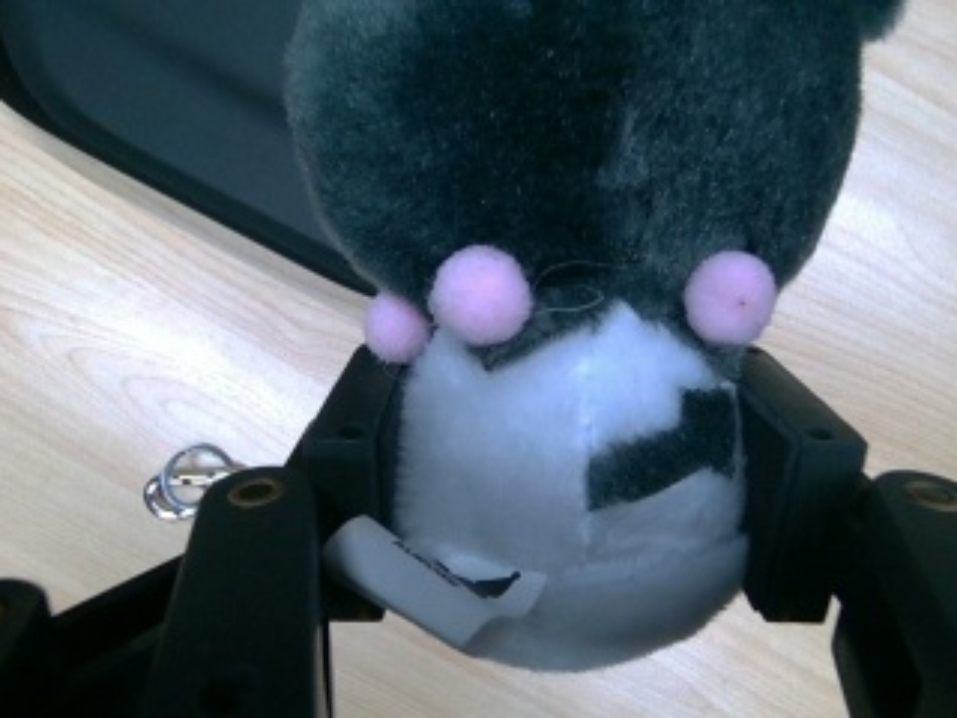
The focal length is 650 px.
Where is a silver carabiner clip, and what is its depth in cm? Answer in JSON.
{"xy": [174, 489], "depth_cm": 30.9}
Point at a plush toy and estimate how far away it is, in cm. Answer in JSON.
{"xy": [575, 157], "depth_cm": 7.0}
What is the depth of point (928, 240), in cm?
28.5
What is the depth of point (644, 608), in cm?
7.6
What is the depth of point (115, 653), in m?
0.063
